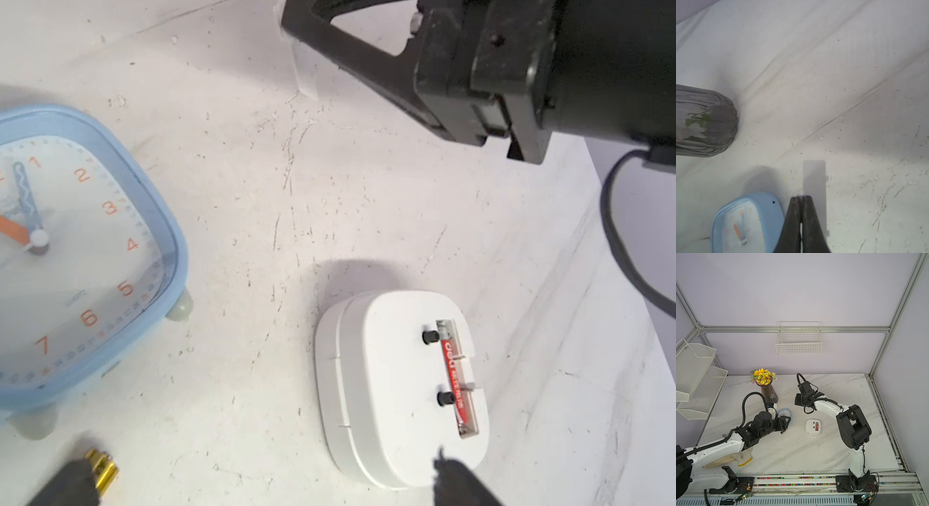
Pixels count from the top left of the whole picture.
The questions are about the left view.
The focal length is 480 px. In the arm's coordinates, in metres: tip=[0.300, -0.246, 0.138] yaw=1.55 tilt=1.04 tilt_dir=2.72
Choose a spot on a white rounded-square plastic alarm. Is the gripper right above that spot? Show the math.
White rounded-square plastic alarm: pixel (389, 389)
Spot straight below the gripper: (101, 477)
Gap right in the picture ≈ 0.120 m
Gap up in the picture ≈ 0.035 m
Picture right, in the arm's axes = (cos(yaw), sin(yaw)) = (cos(1.55), sin(1.55)) = (0.021, 1.000)
Picture up, in the arm's axes = (-sin(yaw), cos(yaw)) = (-1.000, 0.021)
Move = gap right × picture right + gap up × picture up = 0.120 × (0.021, 1.000) + 0.035 × (-1.000, 0.021) = (-0.032, 0.121) m
Target = tip + move = (0.300, -0.246) + (-0.032, 0.121) = (0.268, -0.125) m
Length of the move = √((-0.032)² + 0.121²) = 0.125 m
Lined up (within 0.02 m)? 0.125 ≥ 0.02, so no
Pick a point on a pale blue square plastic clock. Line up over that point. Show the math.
Pale blue square plastic clock: pixel (19, 261)
Spot straight below the gripper: (101, 477)
Gap right in the picture ≈ -0.047 m
Gap up in the picture ≈ 0.061 m
Picture right, in the arm's axes = (cos(yaw), sin(yaw)) = (cos(1.55), sin(1.55)) = (0.021, 1.000)
Picture up, in the arm's axes = (-sin(yaw), cos(yaw)) = (-1.000, 0.021)
Move = gap right × picture right + gap up × picture up = -0.047 × (0.021, 1.000) + 0.061 × (-1.000, 0.021) = (-0.062, -0.046) m
Target = tip + move = (0.300, -0.246) + (-0.062, -0.046) = (0.238, -0.292) m
Length of the move = √((-0.062)² + (-0.046)²) = 0.077 m
Lined up before the move (within 0.02 m)? 0.077 ≥ 0.02, so no
